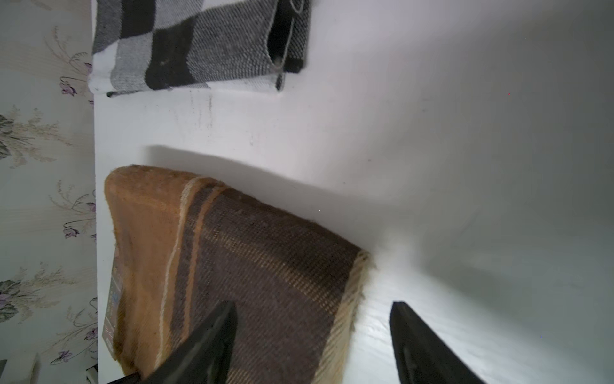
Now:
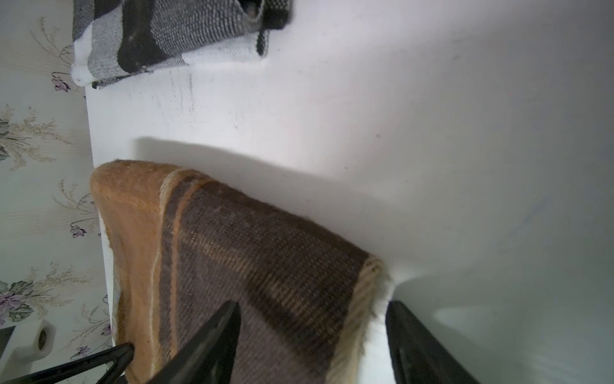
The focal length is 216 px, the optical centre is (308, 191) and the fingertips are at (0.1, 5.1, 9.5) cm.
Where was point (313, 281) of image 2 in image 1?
[319, 267]
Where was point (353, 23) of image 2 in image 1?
[354, 76]
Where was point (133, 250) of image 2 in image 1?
[142, 249]
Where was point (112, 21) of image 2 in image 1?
[140, 44]
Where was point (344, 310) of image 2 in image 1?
[342, 288]
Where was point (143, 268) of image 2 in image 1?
[154, 264]
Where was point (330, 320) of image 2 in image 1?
[331, 296]
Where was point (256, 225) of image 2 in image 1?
[272, 224]
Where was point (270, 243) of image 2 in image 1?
[284, 239]
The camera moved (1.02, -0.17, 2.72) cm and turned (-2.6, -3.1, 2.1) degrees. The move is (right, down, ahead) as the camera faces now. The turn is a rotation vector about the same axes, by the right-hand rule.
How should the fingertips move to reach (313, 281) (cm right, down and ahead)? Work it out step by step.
Match in image 1: (319, 267)
Lens distortion: small
With the camera's turn undone = (319, 267) rotated by (2.6, 3.1, -2.1) degrees = (333, 256)
Parallax in y = 256 − 281 = -25 px
Pixels from centre = 256 − 191 = 65 px
Depth = (focal length × move down − pixels from centre × move ahead) / parallax = (216 × (-0.17) − 65 × 2.72) / (-25) = (-36.72 − 176.8) / (-25) = -213.52 / (-25) = 8.5 cm
Right of the camera ≈ 0.2 cm
Down from the camera ≈ 3.4 cm
From the fingertips = (right, down, depth) − fingertips = (0.2, 3.4, 8.5) − (0.1, 5.1, 9.5) = (0.1, -1.7, -1.0) cm
Between the fingers? no
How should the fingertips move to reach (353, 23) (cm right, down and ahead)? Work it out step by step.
Match in image 1: (354, 76)
Lens distortion: small
With the camera's turn undone = (354, 76) rotated by (2.6, 3.1, -2.1) degrees = (363, 60)
Parallax in y = 60 − 23 = 37 px
Pixels from centre = 60 − 191 = -131 px
Depth = (focal length × move down − pixels from centre × move ahead) / parallax = (216 × (-0.17) − (-131) × 2.72) / 37 = (-36.72 − (-356.32)) / 37 = 319.6 / 37 = 8.6 cm
Right of the camera ≈ 1.8 cm
Down from the camera ≈ -6.3 cm
From the fingertips = (right, down, depth) − fingertips = (1.8, -6.3, 8.6) − (0.1, 5.1, 9.5) = (1.7, -11.4, -0.9) cm
Between the fingers? no
